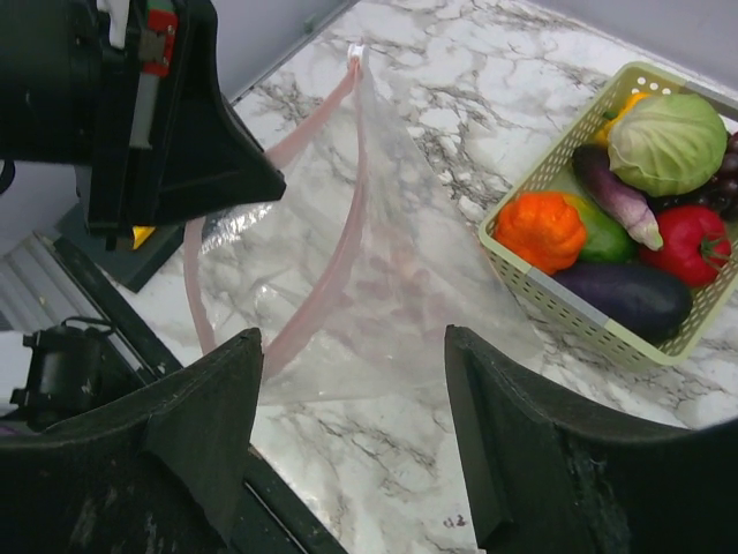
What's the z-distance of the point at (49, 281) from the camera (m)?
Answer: 0.594
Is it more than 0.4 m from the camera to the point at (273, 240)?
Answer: yes
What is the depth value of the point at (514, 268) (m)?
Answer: 0.447
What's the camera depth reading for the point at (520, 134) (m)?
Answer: 0.584
